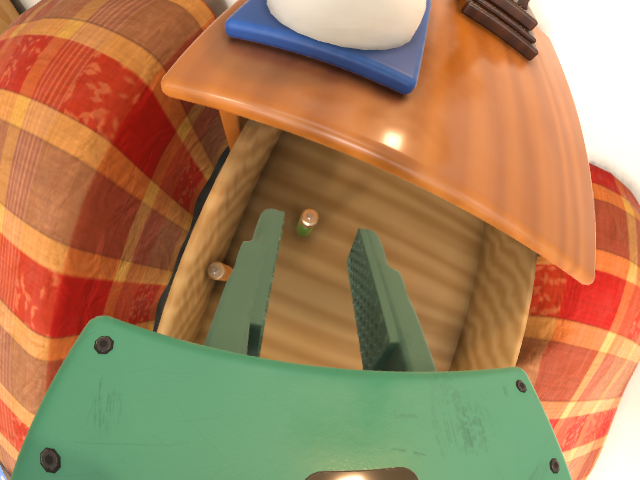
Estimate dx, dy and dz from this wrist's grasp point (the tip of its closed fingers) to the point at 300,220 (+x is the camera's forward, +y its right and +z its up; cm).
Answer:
(7.0, -1.4, 0.8)

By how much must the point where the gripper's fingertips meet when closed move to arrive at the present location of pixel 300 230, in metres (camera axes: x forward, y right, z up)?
(0.091, -0.016, 0.001)

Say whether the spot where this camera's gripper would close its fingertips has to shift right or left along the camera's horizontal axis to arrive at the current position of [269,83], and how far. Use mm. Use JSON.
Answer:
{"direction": "left", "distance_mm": 26}

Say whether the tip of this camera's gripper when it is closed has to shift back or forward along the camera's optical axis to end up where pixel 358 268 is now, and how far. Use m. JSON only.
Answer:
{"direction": "back", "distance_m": 0.027}

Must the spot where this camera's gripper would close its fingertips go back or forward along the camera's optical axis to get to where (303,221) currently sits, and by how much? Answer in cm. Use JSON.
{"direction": "forward", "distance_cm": 6.3}

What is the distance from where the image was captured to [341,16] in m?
0.10

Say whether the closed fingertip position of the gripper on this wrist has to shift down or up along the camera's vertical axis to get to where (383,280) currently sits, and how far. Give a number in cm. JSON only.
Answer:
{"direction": "down", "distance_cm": 2.2}

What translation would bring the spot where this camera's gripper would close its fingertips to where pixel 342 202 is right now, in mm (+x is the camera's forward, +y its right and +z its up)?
(123, 24, 30)

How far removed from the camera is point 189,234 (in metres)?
0.80

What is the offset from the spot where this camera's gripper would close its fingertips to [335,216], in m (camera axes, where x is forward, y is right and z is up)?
(0.119, 0.017, 0.016)

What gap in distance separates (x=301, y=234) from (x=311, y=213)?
4.4 cm

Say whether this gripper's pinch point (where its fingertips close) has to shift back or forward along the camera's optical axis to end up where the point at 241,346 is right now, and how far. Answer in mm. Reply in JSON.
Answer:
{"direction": "back", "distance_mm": 87}

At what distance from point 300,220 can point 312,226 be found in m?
0.01

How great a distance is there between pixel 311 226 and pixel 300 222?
1.0cm

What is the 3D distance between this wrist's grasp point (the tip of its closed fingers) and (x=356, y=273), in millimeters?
39

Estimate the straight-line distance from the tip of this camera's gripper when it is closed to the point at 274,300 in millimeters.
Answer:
121

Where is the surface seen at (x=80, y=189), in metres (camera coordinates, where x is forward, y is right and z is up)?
(0.297, -0.371, 0.078)

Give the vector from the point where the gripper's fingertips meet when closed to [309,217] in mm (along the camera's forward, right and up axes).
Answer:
(62, -7, 10)

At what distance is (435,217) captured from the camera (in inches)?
11.20

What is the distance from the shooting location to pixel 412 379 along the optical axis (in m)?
0.05
